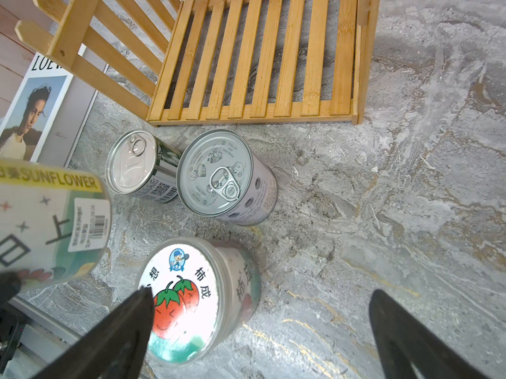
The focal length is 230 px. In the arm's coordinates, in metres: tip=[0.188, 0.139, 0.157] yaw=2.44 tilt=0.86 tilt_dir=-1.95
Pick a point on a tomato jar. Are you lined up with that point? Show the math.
Tomato jar: at (201, 276)
Where the gripper would land if lowered vertically: (313, 275)
Offset right in the image ~ -0.070 m
Offset up in the image ~ 0.002 m
Image right, in the arm's axes = (cos(yaw), sin(yaw)) = (cos(2.44), sin(2.44)) = (-0.764, 0.645)
Image up, in the arm's axes = (-sin(yaw), cos(yaw)) = (-0.645, -0.764)
Move = offset right * image right + offset up * image up = -0.070 * (-0.764, 0.645) + 0.002 * (-0.645, -0.764) = (0.052, -0.047) m
Target = tip + move = (0.188, 0.139) + (0.052, -0.047) = (0.240, 0.092) m
Length of the move = sqrt(0.052**2 + (-0.047)**2) = 0.070 m
Lined up (within 0.02 m)? 0.070 >= 0.02, so no
